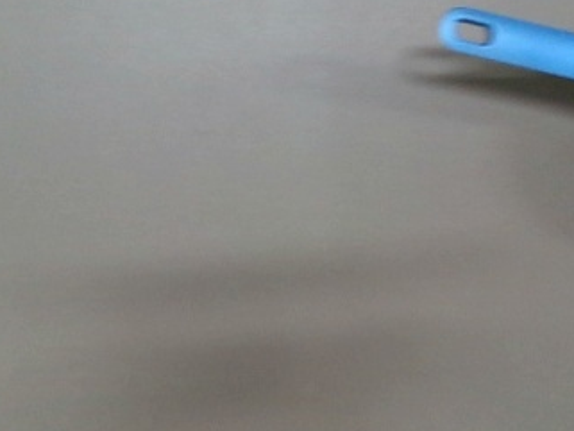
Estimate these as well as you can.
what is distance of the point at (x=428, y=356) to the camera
Approx. 59.0 cm
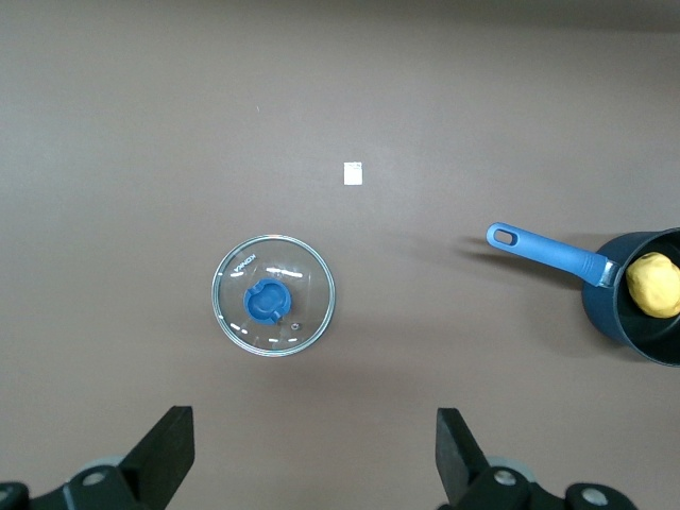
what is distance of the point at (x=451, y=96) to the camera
Approx. 56.1 cm
